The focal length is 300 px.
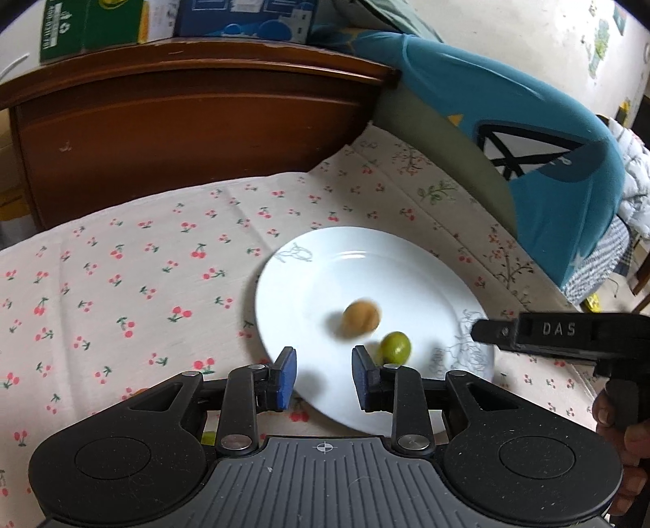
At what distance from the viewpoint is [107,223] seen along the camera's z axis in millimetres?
236

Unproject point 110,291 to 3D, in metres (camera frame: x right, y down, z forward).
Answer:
(-0.168, 0.009, 0.194)

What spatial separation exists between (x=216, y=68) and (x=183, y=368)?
0.918 ft

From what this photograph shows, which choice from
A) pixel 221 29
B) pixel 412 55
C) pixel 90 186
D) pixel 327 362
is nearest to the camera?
pixel 327 362

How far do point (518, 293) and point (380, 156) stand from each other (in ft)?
0.736

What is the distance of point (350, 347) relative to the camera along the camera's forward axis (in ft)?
0.708

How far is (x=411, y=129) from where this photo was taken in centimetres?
33.0

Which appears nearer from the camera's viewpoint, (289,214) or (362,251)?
(362,251)

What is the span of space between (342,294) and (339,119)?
0.805 ft

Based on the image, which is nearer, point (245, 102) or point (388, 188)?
point (245, 102)

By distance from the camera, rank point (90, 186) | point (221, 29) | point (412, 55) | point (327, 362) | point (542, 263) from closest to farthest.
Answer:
point (327, 362) < point (542, 263) < point (90, 186) < point (412, 55) < point (221, 29)

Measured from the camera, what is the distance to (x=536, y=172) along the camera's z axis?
212 millimetres

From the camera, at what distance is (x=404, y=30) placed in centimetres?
33.1

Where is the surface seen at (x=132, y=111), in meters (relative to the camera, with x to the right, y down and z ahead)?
(-0.198, -0.173, 0.228)

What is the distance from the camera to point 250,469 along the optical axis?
5.2cm

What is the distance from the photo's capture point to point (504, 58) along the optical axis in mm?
746

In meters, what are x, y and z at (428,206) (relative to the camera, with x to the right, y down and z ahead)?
(0.112, -0.081, 0.311)

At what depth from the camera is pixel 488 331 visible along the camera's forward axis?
0.587 feet

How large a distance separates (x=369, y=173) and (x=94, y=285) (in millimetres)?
315

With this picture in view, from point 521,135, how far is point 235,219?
0.290 metres

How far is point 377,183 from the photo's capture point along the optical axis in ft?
1.126

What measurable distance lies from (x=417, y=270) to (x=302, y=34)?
436mm

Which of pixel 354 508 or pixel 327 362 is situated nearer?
pixel 354 508
